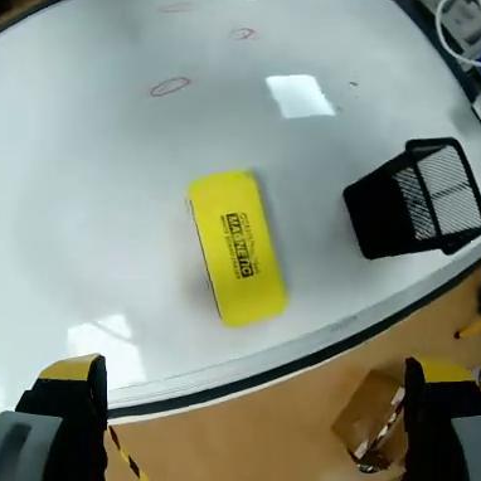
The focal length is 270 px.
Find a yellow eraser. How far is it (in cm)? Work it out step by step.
Position in the image: (226, 199)
Edges: (218, 174), (256, 319)
Span in pixels = √((256 − 218)² + (319 − 174)²) = 150 px
Physical span ≈ 10.6 cm
Distance from the camera = focal length × physical span / span in pixels = 270 × 10.6 / 150 = 19.1 cm
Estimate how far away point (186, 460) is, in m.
0.848
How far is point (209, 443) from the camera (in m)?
0.881
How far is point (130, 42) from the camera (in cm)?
21.7
